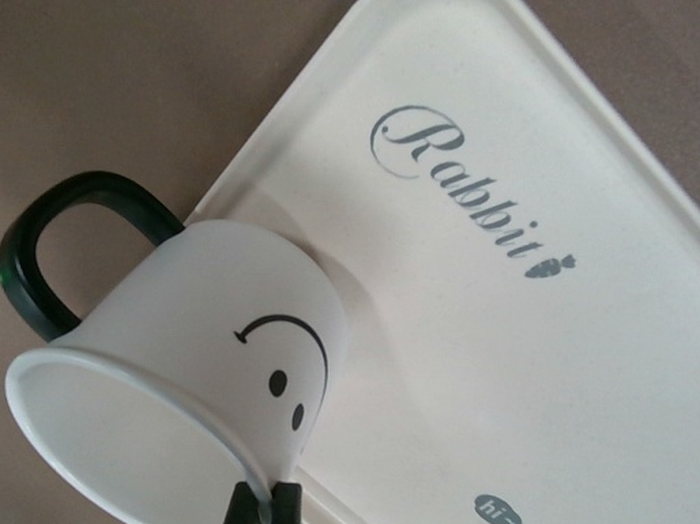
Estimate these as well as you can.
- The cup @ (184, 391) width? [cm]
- ~10.1 cm
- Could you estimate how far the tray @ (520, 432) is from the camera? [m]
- ~0.232 m
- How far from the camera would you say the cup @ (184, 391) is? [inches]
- ~5.3 in
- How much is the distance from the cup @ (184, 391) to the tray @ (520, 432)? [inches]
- ~6.4 in
